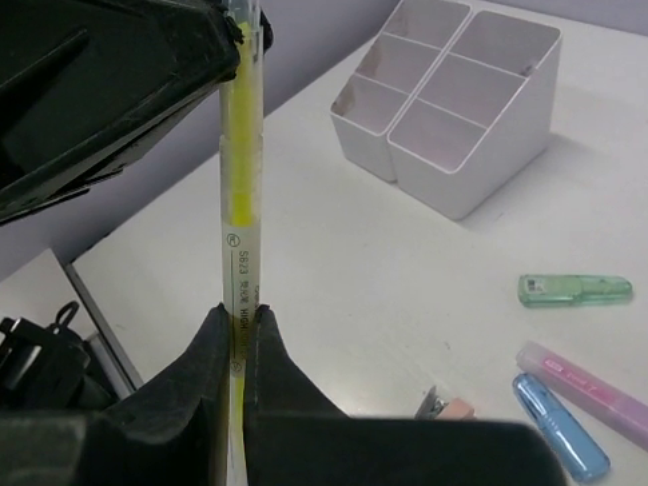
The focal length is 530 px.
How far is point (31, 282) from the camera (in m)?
0.695
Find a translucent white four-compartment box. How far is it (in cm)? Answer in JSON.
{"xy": [442, 111], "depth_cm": 51.6}
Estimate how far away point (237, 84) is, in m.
0.115
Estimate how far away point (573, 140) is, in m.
0.553
